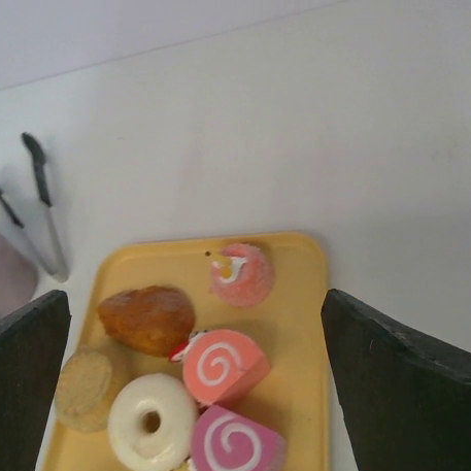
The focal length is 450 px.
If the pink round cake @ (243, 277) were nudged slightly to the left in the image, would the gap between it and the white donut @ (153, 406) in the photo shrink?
yes

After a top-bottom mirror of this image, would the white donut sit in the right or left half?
left

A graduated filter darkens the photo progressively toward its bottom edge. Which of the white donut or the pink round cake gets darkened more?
the white donut

